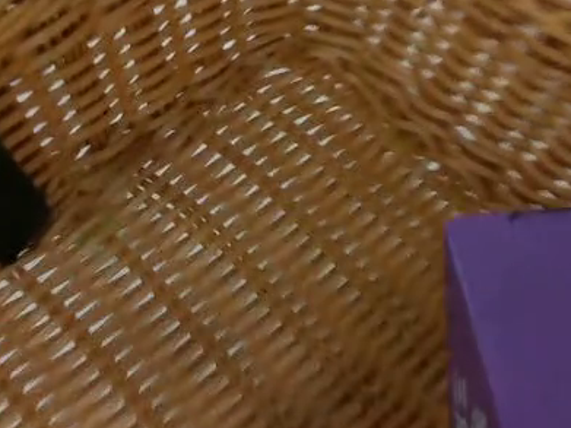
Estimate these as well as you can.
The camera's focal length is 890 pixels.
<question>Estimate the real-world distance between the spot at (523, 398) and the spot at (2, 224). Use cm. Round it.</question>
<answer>16 cm or so.</answer>
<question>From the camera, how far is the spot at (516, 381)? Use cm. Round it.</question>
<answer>12 cm.</answer>
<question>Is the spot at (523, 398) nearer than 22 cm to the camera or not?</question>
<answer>Yes</answer>
